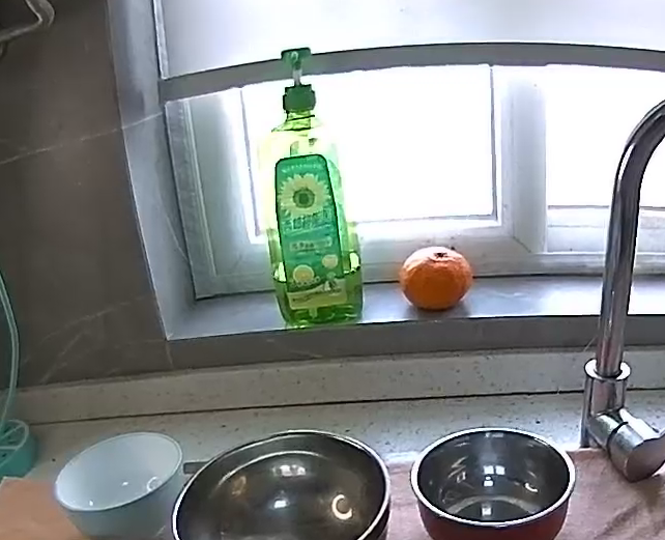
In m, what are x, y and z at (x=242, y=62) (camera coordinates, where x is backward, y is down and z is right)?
(-0.656, -0.223, -0.101)

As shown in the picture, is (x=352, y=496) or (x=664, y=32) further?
(x=664, y=32)

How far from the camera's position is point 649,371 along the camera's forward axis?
624mm

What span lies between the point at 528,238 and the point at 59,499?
0.57 meters

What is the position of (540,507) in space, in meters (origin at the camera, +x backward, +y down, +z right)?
(-0.413, 0.166, 0.146)

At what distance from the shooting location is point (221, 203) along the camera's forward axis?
77.2 cm

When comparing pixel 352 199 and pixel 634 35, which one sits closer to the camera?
pixel 634 35

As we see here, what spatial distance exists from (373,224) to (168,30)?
1.108ft

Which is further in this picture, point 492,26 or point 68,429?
point 68,429

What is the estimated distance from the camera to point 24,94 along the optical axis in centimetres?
62.0

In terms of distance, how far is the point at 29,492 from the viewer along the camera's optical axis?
55.6cm

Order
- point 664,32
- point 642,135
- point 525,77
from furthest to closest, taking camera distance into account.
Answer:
point 525,77 > point 664,32 > point 642,135

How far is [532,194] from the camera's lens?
0.72 metres

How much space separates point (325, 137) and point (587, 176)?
335mm

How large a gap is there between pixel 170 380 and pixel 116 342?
0.08 meters

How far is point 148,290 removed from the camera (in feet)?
2.25

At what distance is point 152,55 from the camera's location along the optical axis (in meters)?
0.66

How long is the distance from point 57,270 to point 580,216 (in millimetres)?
623

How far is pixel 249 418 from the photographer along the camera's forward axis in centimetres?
68.5

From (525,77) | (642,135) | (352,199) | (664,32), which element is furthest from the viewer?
(352,199)

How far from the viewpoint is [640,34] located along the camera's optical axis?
588 mm

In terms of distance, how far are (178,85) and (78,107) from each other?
11.0cm

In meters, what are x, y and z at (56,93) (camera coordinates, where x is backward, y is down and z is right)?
(-0.617, -0.199, -0.292)
